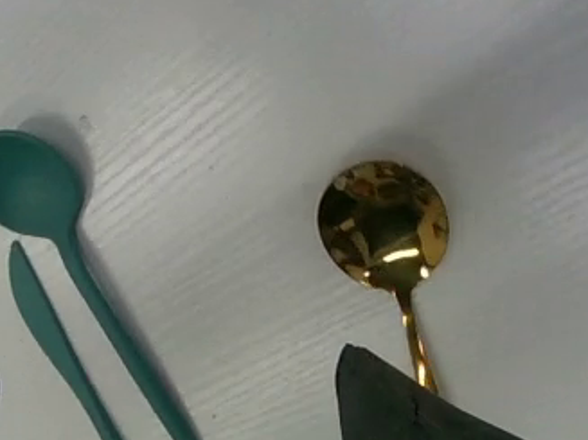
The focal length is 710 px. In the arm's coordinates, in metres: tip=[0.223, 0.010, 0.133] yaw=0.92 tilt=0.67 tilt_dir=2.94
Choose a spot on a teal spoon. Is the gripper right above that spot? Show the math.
Teal spoon: at (20, 180)
Going straight down, the gripper lands at: (277, 245)
Offset right in the picture: about -0.093 m
Offset up in the picture: about 0.022 m
Picture right, in the arm's axes = (cos(yaw), sin(yaw)) = (cos(0.92), sin(0.92)) = (0.606, 0.796)
Picture up, in the arm's axes = (-sin(yaw), cos(yaw)) = (-0.796, 0.606)
Move = offset right * picture right + offset up * picture up = -0.093 * (0.606, 0.796) + 0.022 * (-0.796, 0.606) = (-0.074, -0.061) m
New position = tip + move = (0.223, 0.010) + (-0.074, -0.061) = (0.149, -0.051) m
Distance to move = sqrt((-0.074)^2 + (-0.061)^2) = 0.096 m
Lined up (within 0.02 m)? 0.096 >= 0.02, so no
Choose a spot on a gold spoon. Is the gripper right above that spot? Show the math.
Gold spoon: at (385, 228)
Going straight down, the gripper lands at: (277, 245)
Offset right in the picture: about 0.037 m
Offset up in the picture: about 0.011 m
Picture right, in the arm's axes = (cos(yaw), sin(yaw)) = (cos(0.92), sin(0.92)) = (0.606, 0.796)
Picture up, in the arm's axes = (-sin(yaw), cos(yaw)) = (-0.796, 0.606)
Move = offset right * picture right + offset up * picture up = 0.037 * (0.606, 0.796) + 0.011 * (-0.796, 0.606) = (0.014, 0.036) m
New position = tip + move = (0.223, 0.010) + (0.014, 0.036) = (0.237, 0.046) m
Distance to move = sqrt(0.014^2 + 0.036^2) = 0.039 m
Lined up (within 0.02 m)? 0.039 >= 0.02, so no
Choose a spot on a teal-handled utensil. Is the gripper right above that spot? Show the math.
Teal-handled utensil: at (33, 304)
Going straight down, the gripper lands at: (277, 245)
Offset right in the picture: about -0.100 m
Offset up in the picture: about -0.031 m
Picture right, in the arm's axes = (cos(yaw), sin(yaw)) = (cos(0.92), sin(0.92)) = (0.606, 0.796)
Picture up, in the arm's axes = (-sin(yaw), cos(yaw)) = (-0.796, 0.606)
Move = offset right * picture right + offset up * picture up = -0.100 * (0.606, 0.796) + (-0.031) * (-0.796, 0.606) = (-0.036, -0.098) m
New position = tip + move = (0.223, 0.010) + (-0.036, -0.098) = (0.187, -0.088) m
Distance to move = sqrt((-0.036)^2 + (-0.098)^2) = 0.104 m
Lined up (within 0.02 m)? 0.104 >= 0.02, so no
